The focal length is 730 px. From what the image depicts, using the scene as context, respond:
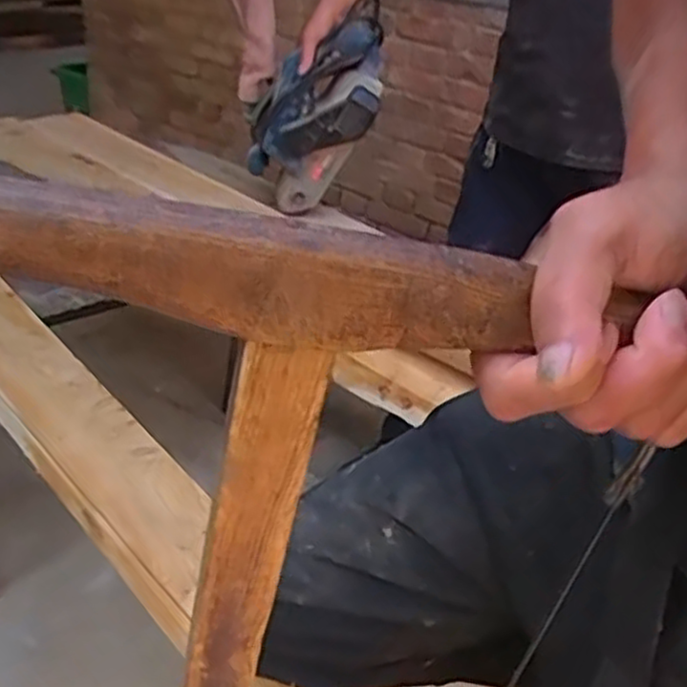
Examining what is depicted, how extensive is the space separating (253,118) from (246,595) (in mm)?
1395

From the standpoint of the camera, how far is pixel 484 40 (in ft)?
7.065

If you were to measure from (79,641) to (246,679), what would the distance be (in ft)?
3.806

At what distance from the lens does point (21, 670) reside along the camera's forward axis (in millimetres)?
1232

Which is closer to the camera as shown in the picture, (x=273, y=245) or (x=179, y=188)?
(x=273, y=245)

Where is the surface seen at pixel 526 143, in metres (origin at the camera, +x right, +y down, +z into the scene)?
(0.328, -0.350, 1.446)

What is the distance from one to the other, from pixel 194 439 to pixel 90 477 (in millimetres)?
1304

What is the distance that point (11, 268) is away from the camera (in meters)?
0.229

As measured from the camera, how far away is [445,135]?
2327 millimetres

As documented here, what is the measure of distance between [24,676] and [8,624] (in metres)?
0.129

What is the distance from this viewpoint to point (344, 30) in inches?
58.65

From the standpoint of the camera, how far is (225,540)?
28.6 cm

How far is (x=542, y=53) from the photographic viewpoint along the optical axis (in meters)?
1.366

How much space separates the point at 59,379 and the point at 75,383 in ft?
0.074

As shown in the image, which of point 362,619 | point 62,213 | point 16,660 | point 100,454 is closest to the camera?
point 62,213

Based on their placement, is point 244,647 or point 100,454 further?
point 100,454

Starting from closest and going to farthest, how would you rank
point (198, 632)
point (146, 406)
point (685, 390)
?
point (685, 390) < point (198, 632) < point (146, 406)

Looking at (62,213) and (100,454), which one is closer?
(62,213)

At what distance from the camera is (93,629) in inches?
52.52

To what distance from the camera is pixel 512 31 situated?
1.433m

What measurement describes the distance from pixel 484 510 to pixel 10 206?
39.3cm

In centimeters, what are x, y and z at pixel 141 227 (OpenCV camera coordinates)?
(-6.3, -3.4, 23.2)

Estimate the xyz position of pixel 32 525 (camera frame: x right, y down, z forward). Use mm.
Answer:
(-688, 403, 1533)
